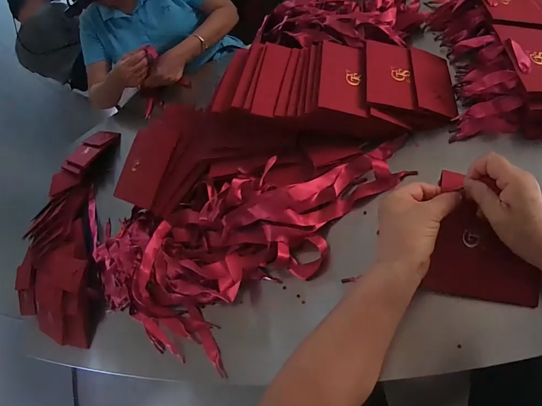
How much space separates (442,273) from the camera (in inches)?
13.86

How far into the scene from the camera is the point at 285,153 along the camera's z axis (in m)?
0.496

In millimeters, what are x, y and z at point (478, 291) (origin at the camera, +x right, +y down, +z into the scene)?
(232, 98, 323)

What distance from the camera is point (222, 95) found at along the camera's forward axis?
0.503 m

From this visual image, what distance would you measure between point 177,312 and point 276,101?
0.347 metres

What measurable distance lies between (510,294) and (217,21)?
909 millimetres

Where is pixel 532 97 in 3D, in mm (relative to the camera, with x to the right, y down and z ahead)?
(335, -156, 339)

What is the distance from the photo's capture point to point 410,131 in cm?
44.4

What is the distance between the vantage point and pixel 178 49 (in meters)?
0.811

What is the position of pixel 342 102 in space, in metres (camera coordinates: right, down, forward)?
(0.091, -0.137, 0.436)

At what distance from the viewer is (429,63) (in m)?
0.462

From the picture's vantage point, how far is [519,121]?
36.6 cm

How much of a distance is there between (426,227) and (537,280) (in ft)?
0.487

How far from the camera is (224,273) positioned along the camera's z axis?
0.461 m

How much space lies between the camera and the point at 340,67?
0.461m

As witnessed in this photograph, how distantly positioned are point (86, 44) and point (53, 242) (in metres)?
0.599
